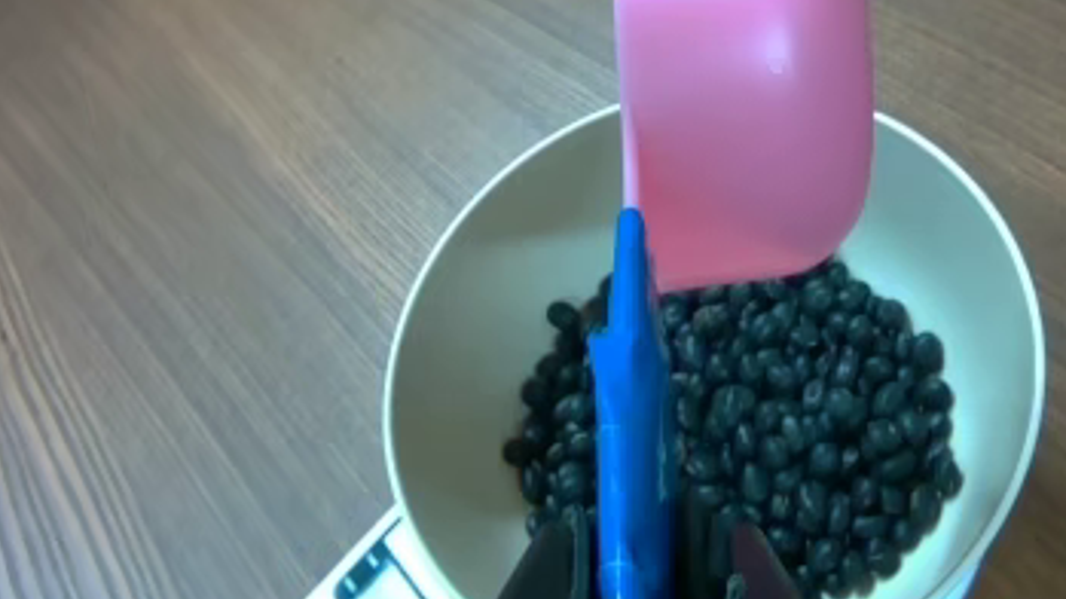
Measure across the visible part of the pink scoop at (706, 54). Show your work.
True size ≈ 3.2 cm
Opposite edges: (617, 59), (867, 46)
Size in the image = √((867 − 617)² + (59 − 46)²) = 250 px
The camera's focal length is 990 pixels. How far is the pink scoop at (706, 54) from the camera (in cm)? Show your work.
Distance = focal length × true size ÷ size in the image = 990 × 3.2 ÷ 250 = 12.7 cm
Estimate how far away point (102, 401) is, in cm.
41.7
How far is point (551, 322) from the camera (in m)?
0.321
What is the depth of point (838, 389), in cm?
28.2
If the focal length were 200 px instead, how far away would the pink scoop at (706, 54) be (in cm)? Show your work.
Distance = focal length × true size ÷ size in the image = 200 × 3.2 ÷ 250 = 2.6 cm
